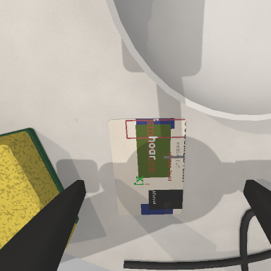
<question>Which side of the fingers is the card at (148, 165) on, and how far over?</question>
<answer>Left: 0.5 inches.</answer>
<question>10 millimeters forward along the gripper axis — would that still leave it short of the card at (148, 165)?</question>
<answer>Yes.</answer>
